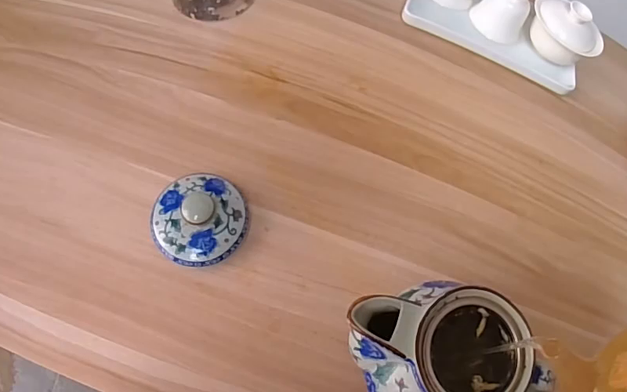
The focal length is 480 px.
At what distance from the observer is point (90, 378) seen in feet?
0.985

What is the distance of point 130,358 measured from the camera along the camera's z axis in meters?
0.313

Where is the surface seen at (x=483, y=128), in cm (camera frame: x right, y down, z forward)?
(16.0, -6.9, 44.2)

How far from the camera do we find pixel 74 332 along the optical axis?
12.31 inches

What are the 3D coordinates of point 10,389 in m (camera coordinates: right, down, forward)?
(-0.699, 0.388, 0.862)

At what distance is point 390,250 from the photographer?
14.81 inches

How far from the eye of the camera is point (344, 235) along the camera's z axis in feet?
1.231

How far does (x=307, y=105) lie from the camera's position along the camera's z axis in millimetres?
418

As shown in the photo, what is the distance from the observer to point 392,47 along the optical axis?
46.2 cm

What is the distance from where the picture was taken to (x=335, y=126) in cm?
41.4

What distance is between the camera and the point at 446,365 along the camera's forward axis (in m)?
0.288
